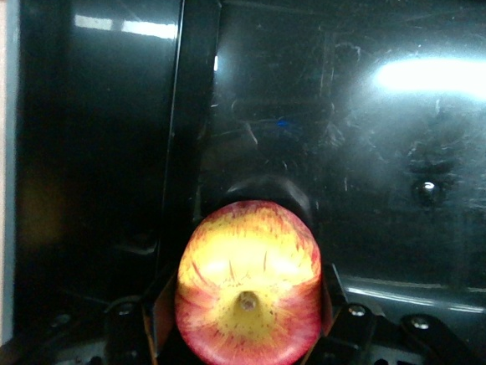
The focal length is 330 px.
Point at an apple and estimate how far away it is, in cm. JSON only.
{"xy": [248, 285], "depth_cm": 12.9}
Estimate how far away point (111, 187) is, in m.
0.137
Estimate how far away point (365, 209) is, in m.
0.185
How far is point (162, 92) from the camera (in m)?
0.165
